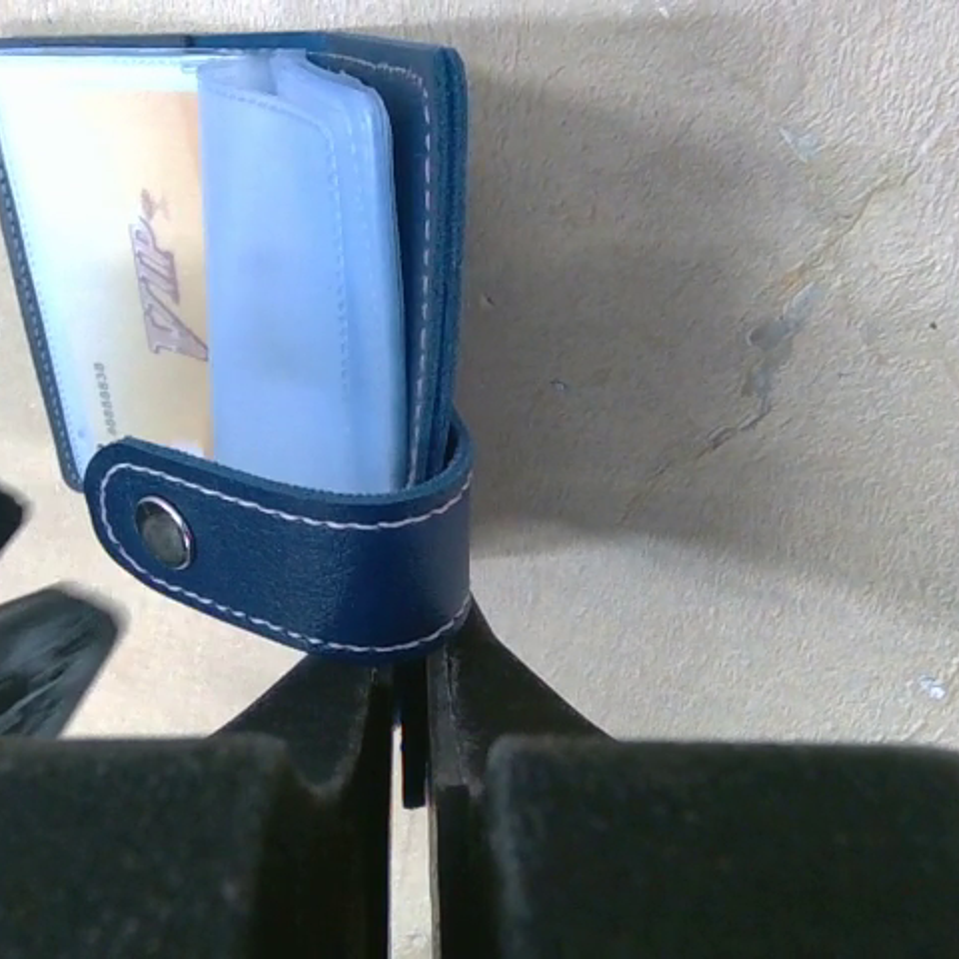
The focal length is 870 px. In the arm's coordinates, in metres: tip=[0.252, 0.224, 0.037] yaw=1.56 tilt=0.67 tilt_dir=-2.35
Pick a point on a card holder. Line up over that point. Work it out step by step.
Card holder: at (320, 564)
Spot straight below the gripper: (483, 516)
Gap right in the image ≈ 0.017 m, ignoring height (the point only appears left of the landing spot because of the viewpoint)
Gap up in the image ≈ 0.032 m, ignoring height (the point only appears below the landing spot because of the viewpoint)
Image right, in the arm's axes = (cos(yaw), sin(yaw)) = (cos(1.56), sin(1.56)) = (0.011, 1.000)
Image up, in the arm's axes = (-sin(yaw), cos(yaw)) = (-1.000, 0.011)
Move = gap right × image right + gap up × image up = 0.017 × (0.011, 1.000) + 0.032 × (-1.000, 0.011) = (-0.032, 0.017) m
Target = tip + move = (0.252, 0.224) + (-0.032, 0.017) = (0.220, 0.241) m
Length of the move = √((-0.032)² + 0.017²) = 0.036 m
Lined up before the move (within 0.02 m)? 0.036 ≥ 0.02, so no
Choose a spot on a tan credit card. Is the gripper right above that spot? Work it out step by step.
Tan credit card: at (96, 114)
Spot straight below the gripper: (483, 516)
Gap right in the image ≈ -0.072 m
Gap up in the image ≈ 0.072 m
Image right, in the arm's axes = (cos(yaw), sin(yaw)) = (cos(1.56), sin(1.56)) = (0.011, 1.000)
Image up, in the arm's axes = (-sin(yaw), cos(yaw)) = (-1.000, 0.011)
Move = gap right × image right + gap up × image up = -0.072 × (0.011, 1.000) + 0.072 × (-1.000, 0.011) = (-0.073, -0.071) m
Target = tip + move = (0.252, 0.224) + (-0.073, -0.071) = (0.179, 0.153) m
Length of the move = √((-0.073)² + (-0.071)²) = 0.102 m
Lined up (within 0.02 m)? 0.102 ≥ 0.02, so no
